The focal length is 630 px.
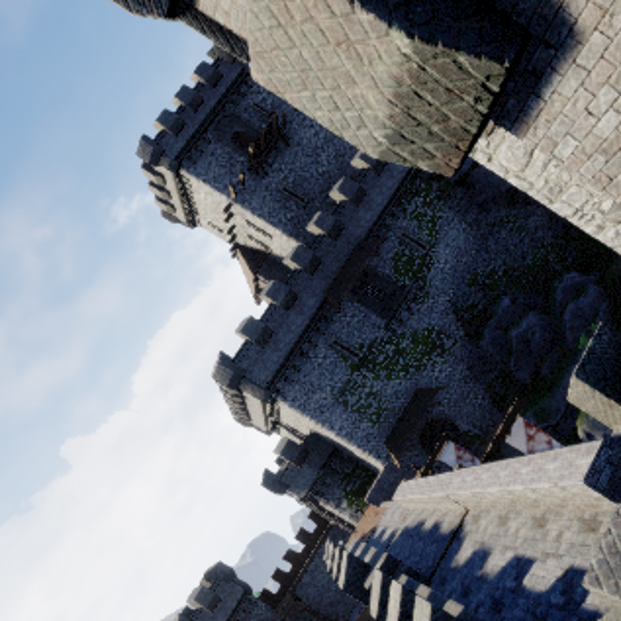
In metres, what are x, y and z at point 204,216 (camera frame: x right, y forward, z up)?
(-8.92, 58.15, 7.71)

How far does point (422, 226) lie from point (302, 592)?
104ft

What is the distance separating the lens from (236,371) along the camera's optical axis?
134ft

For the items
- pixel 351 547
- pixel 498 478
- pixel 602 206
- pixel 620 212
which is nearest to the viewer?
pixel 620 212

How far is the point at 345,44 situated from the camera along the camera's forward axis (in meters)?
4.41

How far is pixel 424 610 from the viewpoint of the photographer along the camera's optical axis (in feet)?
38.2

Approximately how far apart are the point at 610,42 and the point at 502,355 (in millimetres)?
38540

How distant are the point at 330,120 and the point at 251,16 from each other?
0.89 metres

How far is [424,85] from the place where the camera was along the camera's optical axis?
438cm

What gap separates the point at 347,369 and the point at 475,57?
3846cm

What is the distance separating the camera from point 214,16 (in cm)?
1251

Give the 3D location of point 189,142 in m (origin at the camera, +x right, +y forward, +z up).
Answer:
(-9.01, 52.27, 12.45)

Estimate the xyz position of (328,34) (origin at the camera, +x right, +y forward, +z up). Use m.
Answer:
(0.15, 4.44, 1.76)

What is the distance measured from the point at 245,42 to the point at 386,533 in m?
25.6

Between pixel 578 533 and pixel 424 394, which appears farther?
pixel 424 394

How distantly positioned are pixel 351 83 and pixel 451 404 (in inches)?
1533

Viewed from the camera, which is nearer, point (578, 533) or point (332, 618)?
point (578, 533)

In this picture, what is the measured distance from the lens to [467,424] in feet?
135

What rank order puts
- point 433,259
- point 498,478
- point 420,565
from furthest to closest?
1. point 433,259
2. point 420,565
3. point 498,478

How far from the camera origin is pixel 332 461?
146 feet

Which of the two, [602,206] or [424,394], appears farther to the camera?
[424,394]

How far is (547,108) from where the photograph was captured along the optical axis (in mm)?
4496

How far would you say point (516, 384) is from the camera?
41.0 m
